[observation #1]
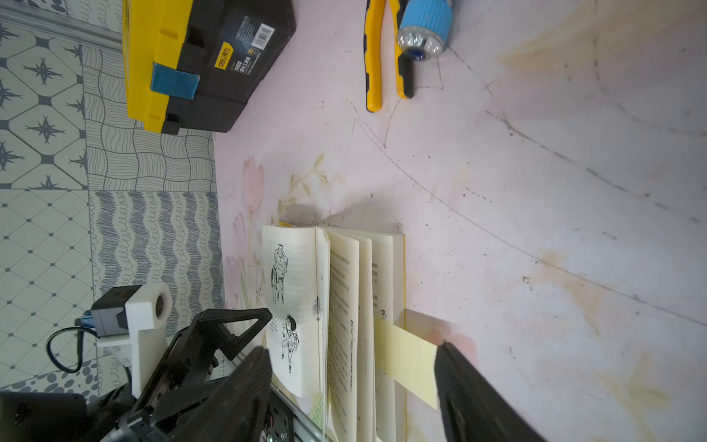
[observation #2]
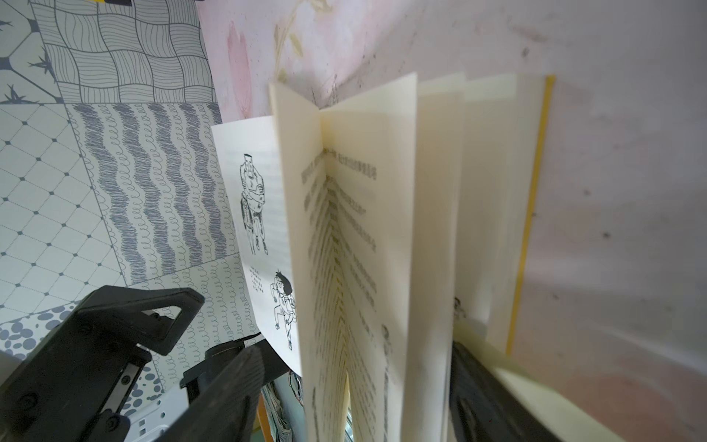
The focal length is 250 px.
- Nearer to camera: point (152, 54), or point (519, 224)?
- Going with point (519, 224).
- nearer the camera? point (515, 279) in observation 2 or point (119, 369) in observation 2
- That would be point (515, 279) in observation 2.
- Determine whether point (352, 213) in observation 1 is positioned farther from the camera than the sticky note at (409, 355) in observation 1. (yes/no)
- Yes
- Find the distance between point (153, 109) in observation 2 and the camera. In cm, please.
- I'd say 53.3cm.
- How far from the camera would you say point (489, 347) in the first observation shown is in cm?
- Somewhere near 19.1cm.
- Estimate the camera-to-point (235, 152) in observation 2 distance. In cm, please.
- It's roughly 19.0cm from the lens.
